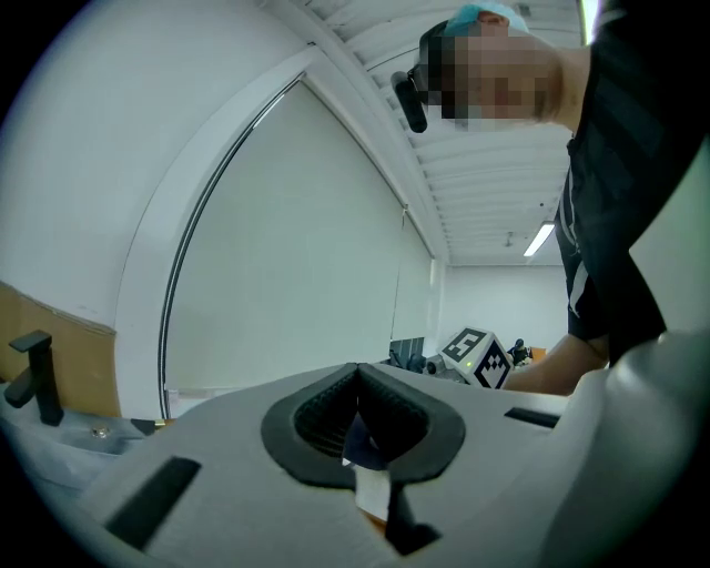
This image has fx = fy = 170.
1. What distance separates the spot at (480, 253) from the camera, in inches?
It's roughly 132.9 in from the lens.
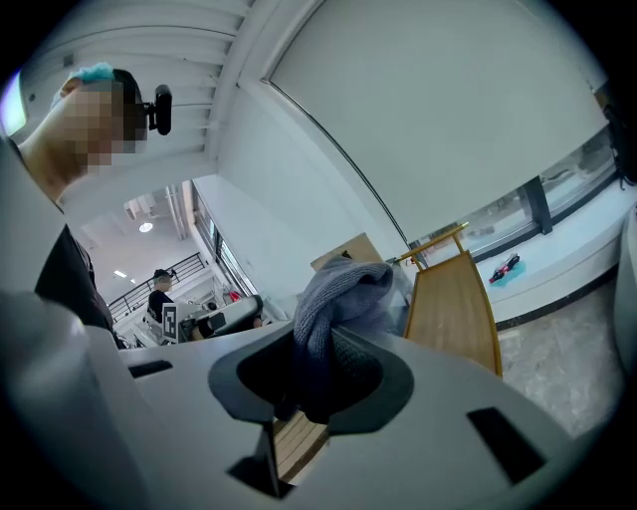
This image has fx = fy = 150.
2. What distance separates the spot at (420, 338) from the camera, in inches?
It's roughly 15.5 in from the lens.
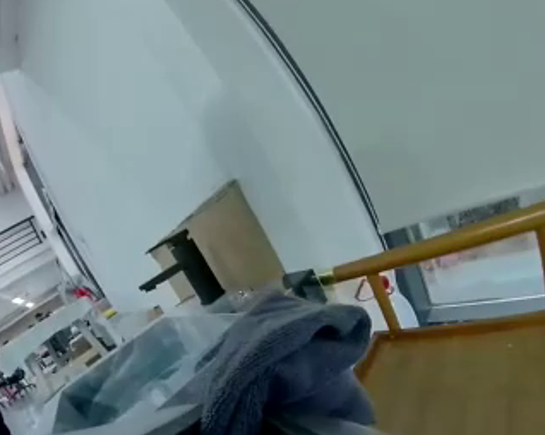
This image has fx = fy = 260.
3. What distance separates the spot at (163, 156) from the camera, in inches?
It's roughly 25.4 in from the lens.
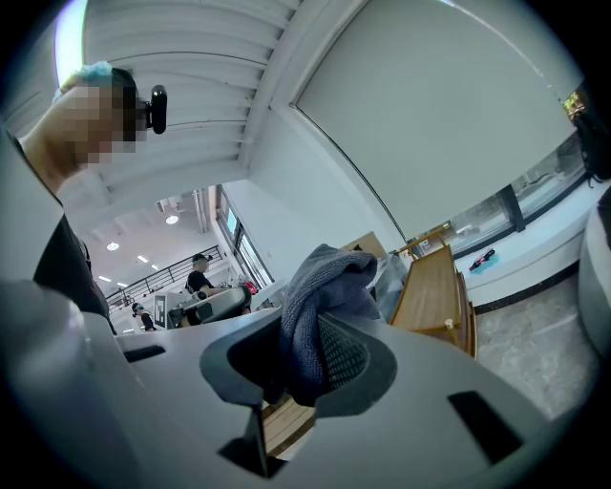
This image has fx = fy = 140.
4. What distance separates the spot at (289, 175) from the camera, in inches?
It's roughly 60.3 in from the lens.
